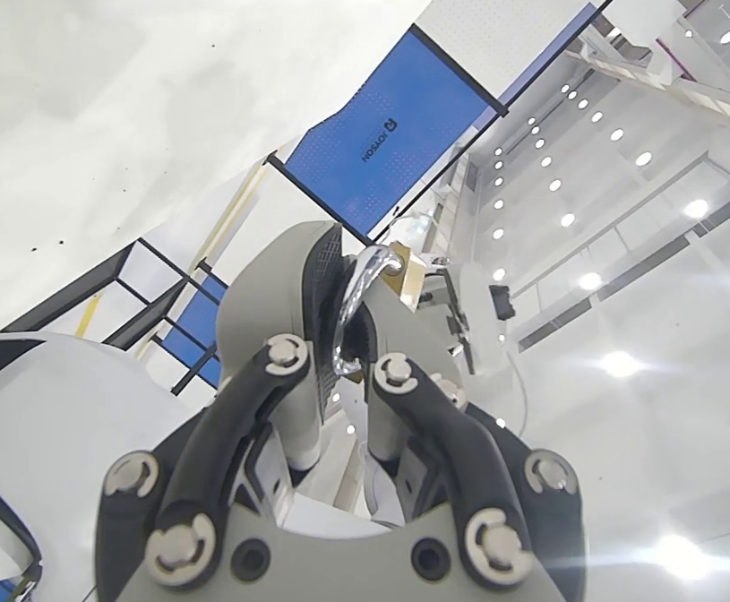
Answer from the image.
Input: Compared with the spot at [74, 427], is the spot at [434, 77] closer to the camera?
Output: no
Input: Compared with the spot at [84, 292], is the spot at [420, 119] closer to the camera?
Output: no
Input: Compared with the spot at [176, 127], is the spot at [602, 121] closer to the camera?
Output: no
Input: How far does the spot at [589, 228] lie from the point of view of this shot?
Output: ~769 cm
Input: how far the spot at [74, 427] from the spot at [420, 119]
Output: ~327 cm
